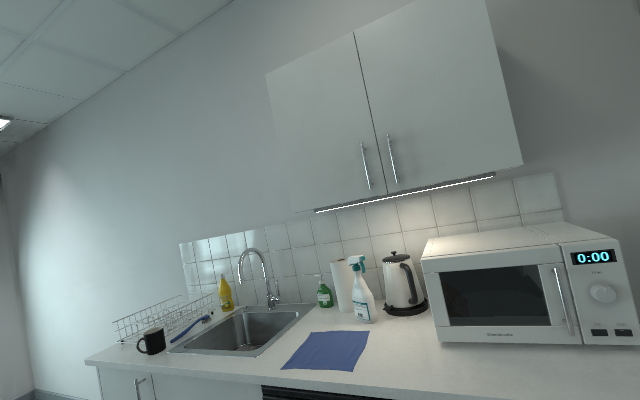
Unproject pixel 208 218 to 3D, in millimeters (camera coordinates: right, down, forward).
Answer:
(-726, 121, 1800)

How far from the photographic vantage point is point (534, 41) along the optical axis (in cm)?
103.8

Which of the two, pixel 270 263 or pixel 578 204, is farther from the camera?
pixel 270 263

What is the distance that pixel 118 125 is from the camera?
2.156m

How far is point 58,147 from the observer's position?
256.2 centimetres

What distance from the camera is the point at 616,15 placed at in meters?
0.941

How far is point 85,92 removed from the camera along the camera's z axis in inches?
87.61

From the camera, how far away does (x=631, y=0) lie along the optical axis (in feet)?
3.031

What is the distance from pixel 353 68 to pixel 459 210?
722 mm

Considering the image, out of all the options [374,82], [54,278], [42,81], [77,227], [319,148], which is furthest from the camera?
[54,278]

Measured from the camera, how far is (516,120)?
3.526 feet

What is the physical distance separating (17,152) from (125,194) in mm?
1903

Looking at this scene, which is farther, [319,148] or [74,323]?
[74,323]

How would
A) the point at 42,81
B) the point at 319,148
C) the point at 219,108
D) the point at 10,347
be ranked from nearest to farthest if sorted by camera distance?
the point at 319,148
the point at 219,108
the point at 42,81
the point at 10,347

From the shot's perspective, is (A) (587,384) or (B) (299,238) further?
(B) (299,238)

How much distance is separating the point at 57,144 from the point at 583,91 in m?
3.734

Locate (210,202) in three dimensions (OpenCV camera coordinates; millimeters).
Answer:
(-707, 16, 1785)

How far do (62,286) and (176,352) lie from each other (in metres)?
2.382

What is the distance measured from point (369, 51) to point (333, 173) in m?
0.447

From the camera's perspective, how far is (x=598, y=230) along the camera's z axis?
990mm

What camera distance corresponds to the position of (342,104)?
102.5cm

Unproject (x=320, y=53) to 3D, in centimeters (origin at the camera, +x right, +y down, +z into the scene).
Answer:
(0.2, -55.8, 105.1)

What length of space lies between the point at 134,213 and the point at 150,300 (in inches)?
26.60
